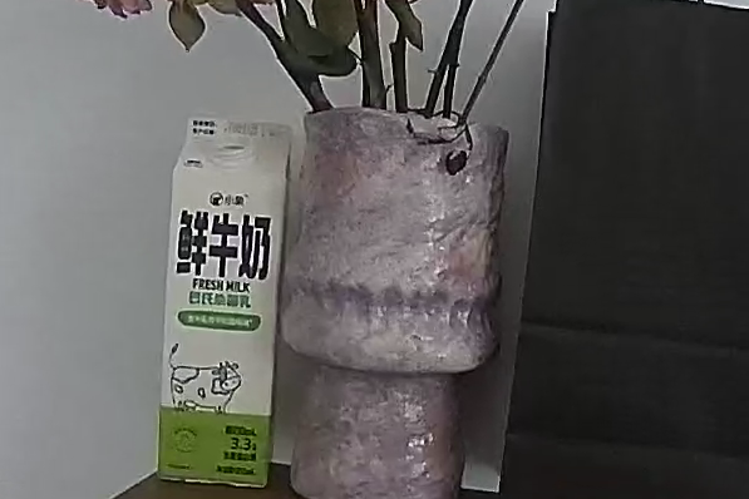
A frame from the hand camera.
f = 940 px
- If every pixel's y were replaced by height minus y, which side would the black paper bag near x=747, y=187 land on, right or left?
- Right.
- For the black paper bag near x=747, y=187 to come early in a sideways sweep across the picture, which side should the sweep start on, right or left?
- Right.
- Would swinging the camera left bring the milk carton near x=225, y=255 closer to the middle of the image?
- Yes.
